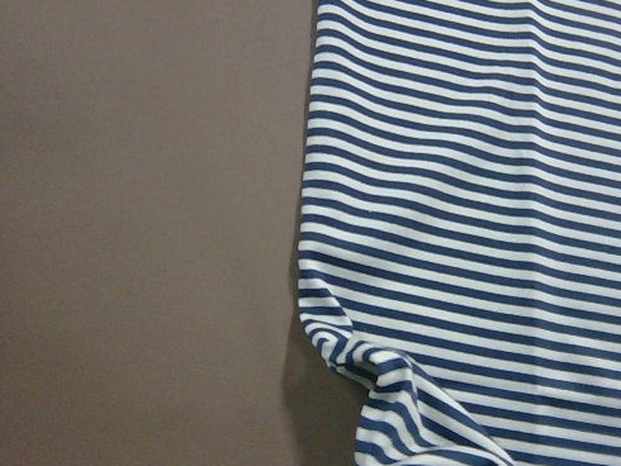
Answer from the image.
**Question:** Could you estimate how far pixel column 246, row 426 is from the camera?
**Answer:** About 185 millimeters.

**Question:** Camera distance of pixel column 74, row 440?
**Answer:** About 180 millimeters.

**Question:** the depth at pixel column 166, row 386?
**Answer:** About 185 millimeters.

**Question:** How far would I have to move to get from pixel column 198, row 355 to pixel column 33, row 191 in a straight line?
**Answer:** About 75 millimeters.

**Question:** For this image, determine the depth of pixel column 33, row 191.
**Answer:** About 195 millimeters.

**Question:** The cloth at column 530, row 172 — depth?
**Answer:** About 212 millimeters.

